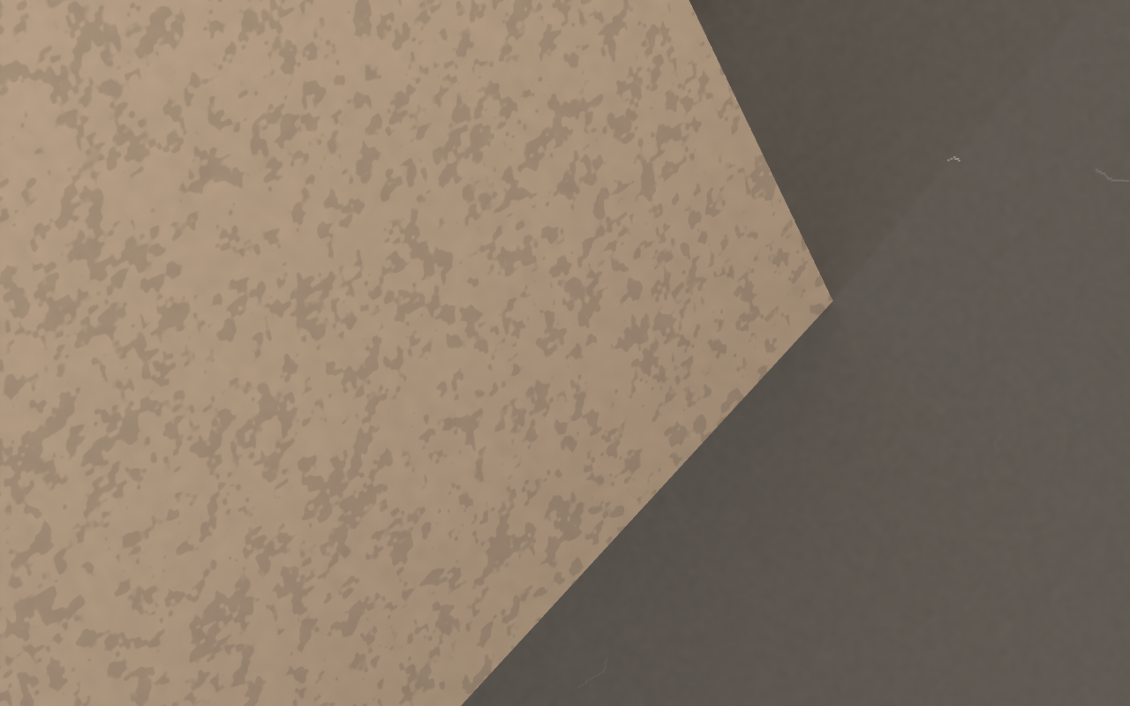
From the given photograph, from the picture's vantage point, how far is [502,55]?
470mm

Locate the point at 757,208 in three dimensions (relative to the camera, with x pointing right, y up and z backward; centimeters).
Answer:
(3.0, 2.2, -51.4)

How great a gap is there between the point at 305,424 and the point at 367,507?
0.063 ft

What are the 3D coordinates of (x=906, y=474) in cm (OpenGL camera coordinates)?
(5.1, -1.8, -49.8)

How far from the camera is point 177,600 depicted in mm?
457

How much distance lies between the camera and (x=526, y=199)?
48.1cm

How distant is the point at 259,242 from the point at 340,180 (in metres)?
0.015

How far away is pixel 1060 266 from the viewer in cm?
51.7

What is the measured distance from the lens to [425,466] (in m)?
0.482

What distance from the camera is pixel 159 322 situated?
442 millimetres

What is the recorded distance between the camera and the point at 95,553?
446 millimetres

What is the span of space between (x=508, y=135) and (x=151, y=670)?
0.301ft

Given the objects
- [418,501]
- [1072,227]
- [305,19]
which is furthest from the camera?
[1072,227]

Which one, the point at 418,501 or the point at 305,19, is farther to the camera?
the point at 418,501

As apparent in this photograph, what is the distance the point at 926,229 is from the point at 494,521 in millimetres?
92

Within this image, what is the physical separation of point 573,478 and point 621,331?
24 mm

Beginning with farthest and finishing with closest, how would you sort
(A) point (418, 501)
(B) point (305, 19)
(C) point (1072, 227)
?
1. (C) point (1072, 227)
2. (A) point (418, 501)
3. (B) point (305, 19)

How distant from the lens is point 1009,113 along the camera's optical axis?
54.8cm

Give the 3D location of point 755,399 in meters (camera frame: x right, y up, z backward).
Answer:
(0.030, -0.007, -0.523)

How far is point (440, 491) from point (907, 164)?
11.1 centimetres

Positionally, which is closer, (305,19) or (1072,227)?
(305,19)

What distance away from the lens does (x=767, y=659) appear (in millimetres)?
483
